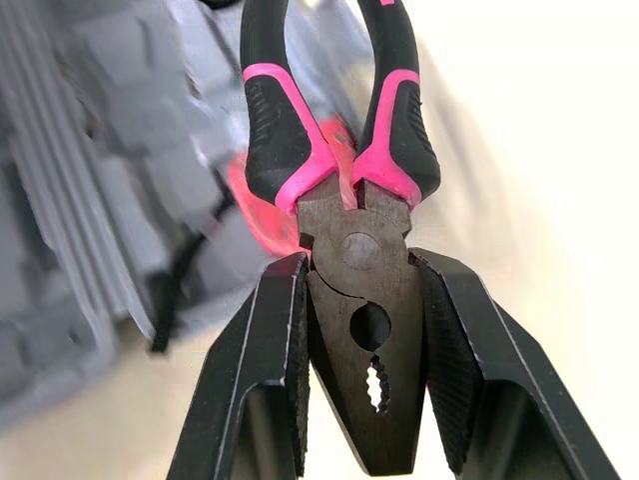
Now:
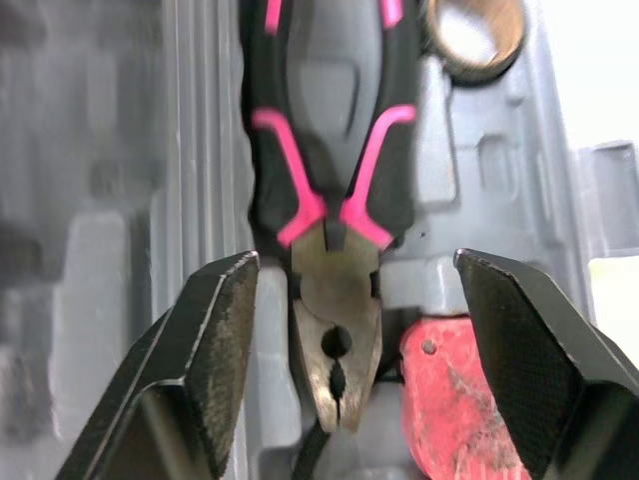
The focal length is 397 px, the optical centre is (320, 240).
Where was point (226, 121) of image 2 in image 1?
[44, 72]
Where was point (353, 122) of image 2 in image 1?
[143, 50]
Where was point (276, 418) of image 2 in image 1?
[146, 247]
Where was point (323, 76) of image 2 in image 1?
[112, 29]
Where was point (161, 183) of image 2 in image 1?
[15, 129]
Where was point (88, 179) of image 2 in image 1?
out of view
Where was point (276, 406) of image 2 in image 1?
[143, 239]
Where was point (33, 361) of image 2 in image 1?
out of view
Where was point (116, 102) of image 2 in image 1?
out of view
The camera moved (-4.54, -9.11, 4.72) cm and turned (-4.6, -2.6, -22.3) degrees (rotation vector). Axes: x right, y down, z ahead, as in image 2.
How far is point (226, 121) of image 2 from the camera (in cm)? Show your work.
Match in image 1: (44, 72)
Lens distortion: small
Corrected for the turn = (44, 72) rotated by (4.6, 2.6, 22.3) degrees = (148, -54)
Parallax in y = -54 - 121 = -175 px
Pixels from centre = -54 - 240 = -294 px
Depth = (focal length · move down - pixels from centre · move ahead) / parallax = (397 · (-9.11) - (-294) · 4.72) / (-175) = (-3616.67 - (-1387.68)) / (-175) = -2228.99 / (-175) = 12.7 cm
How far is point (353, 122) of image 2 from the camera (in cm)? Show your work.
Match in image 1: (143, 50)
Lens distortion: small
Corrected for the turn = (143, 50) rotated by (4.6, 2.6, 22.3) degrees = (249, -39)
Parallax in y = -39 - 122 = -161 px
Pixels from centre = -39 - 240 = -279 px
Depth = (focal length · move down - pixels from centre · move ahead) / parallax = (397 · (-9.11) - (-279) · 4.72) / (-161) = (-3616.67 - (-1316.88)) / (-161) = -2299.79 / (-161) = 14.3 cm
